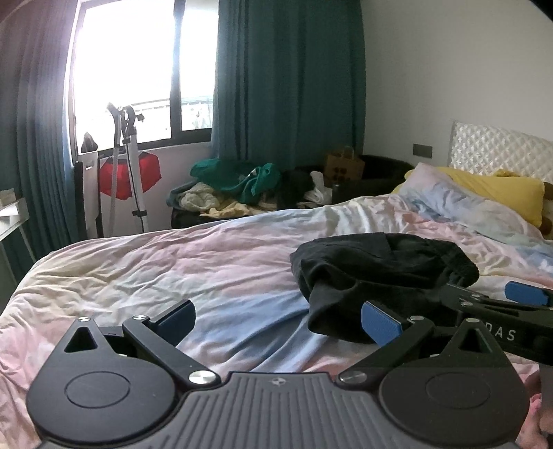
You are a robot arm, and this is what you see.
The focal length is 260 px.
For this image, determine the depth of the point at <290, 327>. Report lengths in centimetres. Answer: Estimated at 45.2cm.
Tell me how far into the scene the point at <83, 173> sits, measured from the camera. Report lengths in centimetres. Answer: Its depth is about 90.6cm.
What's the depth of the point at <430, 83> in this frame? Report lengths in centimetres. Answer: Depth: 128.0cm.
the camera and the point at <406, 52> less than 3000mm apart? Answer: Yes.
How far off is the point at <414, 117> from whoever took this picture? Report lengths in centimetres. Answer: The point at <414, 117> sits about 153.1cm away.
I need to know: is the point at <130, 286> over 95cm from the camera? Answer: No.
